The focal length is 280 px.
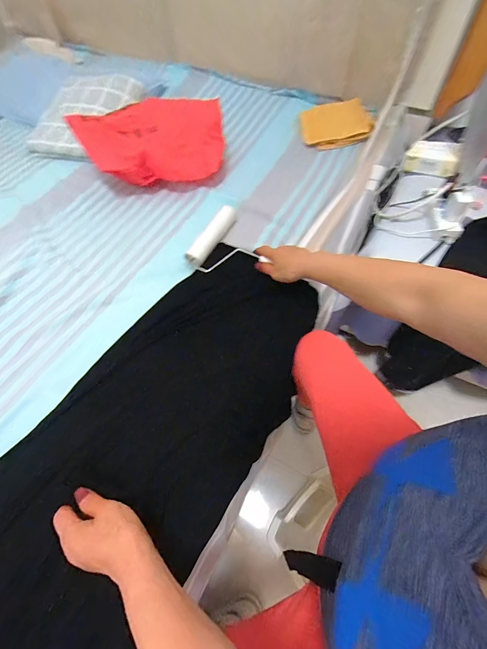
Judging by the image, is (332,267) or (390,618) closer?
(390,618)

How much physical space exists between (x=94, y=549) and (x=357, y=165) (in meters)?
1.02

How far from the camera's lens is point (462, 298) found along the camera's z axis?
32.2 centimetres

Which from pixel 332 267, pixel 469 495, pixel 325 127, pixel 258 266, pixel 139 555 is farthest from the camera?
pixel 325 127

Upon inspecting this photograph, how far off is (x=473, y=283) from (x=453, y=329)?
5.5 centimetres

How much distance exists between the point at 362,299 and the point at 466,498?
274 millimetres

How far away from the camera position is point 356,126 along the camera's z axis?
911 millimetres

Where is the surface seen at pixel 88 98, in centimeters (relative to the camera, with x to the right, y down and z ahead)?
(-47.2, -69.2, 86.5)

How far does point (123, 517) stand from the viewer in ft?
1.03

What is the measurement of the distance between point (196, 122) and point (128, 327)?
0.52 meters

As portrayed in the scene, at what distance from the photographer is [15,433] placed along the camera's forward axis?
45.3cm

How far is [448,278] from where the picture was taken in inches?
13.32

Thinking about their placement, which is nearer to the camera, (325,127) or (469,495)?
(469,495)

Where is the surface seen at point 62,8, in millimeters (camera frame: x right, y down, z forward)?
(-841, -1474, 1317)

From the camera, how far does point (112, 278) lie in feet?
2.02

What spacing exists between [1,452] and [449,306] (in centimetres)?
65.8

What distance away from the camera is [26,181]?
797 mm

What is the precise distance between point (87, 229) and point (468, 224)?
95.1cm

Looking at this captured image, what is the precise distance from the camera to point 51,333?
21.44 inches

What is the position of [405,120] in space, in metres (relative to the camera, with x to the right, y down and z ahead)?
(0.509, -0.639, 0.887)

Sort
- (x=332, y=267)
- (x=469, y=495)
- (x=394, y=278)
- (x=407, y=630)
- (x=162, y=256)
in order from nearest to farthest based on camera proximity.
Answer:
1. (x=407, y=630)
2. (x=469, y=495)
3. (x=394, y=278)
4. (x=332, y=267)
5. (x=162, y=256)

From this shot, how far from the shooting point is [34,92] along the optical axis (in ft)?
3.40
